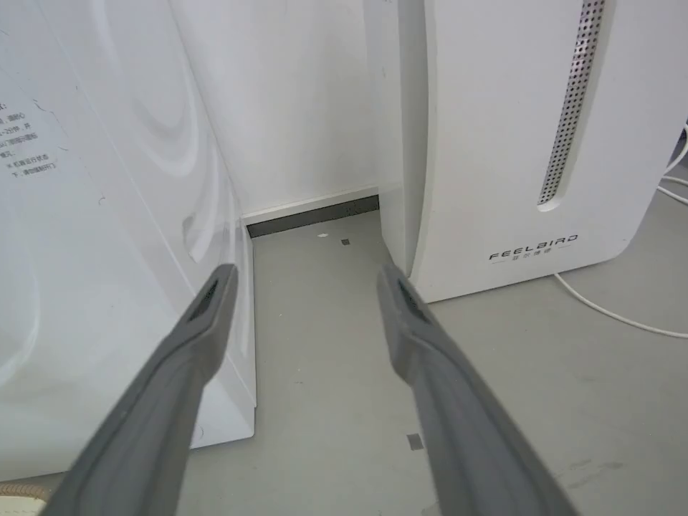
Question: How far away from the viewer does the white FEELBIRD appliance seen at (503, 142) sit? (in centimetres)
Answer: 44.8 cm

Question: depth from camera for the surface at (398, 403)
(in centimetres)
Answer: 53.2 cm

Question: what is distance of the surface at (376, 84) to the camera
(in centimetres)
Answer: 52.0 cm

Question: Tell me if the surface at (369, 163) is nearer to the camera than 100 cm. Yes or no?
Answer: yes

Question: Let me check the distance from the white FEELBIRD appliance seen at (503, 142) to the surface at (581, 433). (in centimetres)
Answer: 38.0 cm

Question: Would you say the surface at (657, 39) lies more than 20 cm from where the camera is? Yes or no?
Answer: yes

